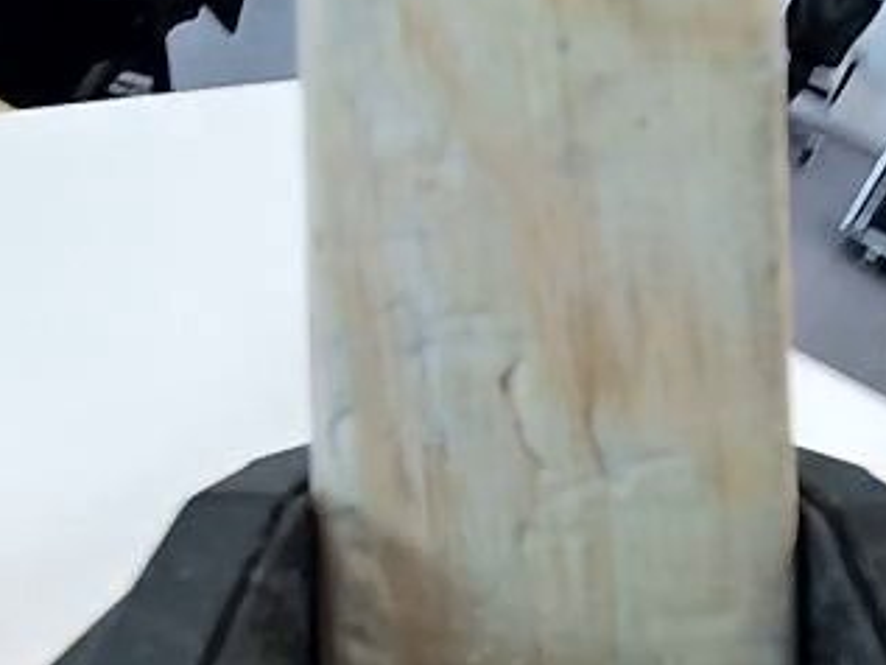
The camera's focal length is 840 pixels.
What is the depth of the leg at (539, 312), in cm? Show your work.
Real span ≈ 4.0 cm
Edges: (312, 319), (786, 305)
Span in pixels = √((786 − 312)² + (319 − 305)²) = 474 px
Depth = focal length × real span / span in pixels = 840 × 4.0 / 474 = 7.1 cm
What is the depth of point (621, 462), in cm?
7.0
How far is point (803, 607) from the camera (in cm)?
7.2
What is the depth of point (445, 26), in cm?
6.9
